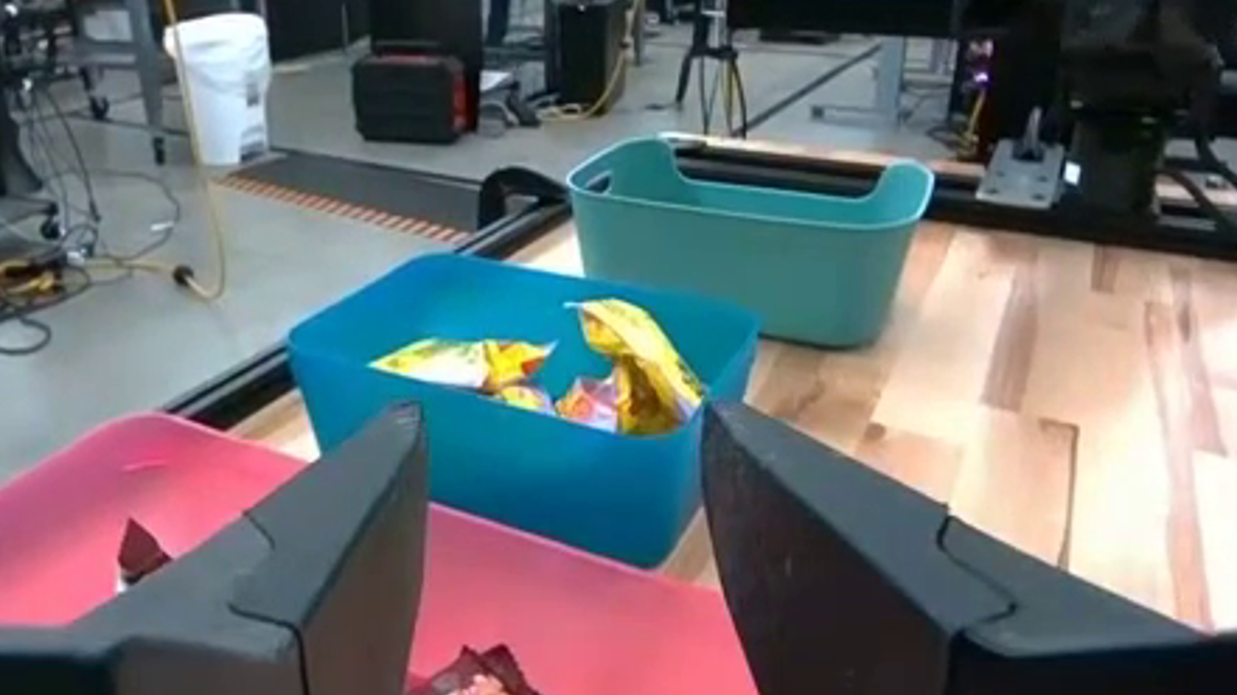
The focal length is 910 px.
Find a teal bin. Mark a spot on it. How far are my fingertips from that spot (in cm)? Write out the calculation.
Where the fingertips would meet: pixel (568, 438), depth ≈ 11.0 cm
Teal bin: pixel (786, 253), depth ≈ 48.6 cm
Forward = object depth − fingertip depth = 48.6 − 11.0 = 37.6 cm
Right of the fingertips ≈ 15.2 cm
Down from the fingertips ≈ -3.3 cm
Straight-line distance = √(forward² + right² + down²) = √(37.6² + 15.2² + (-3.3)²) = 40.7 cm
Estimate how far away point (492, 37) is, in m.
4.902
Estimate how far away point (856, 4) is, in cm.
101.5
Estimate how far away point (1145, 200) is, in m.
0.631
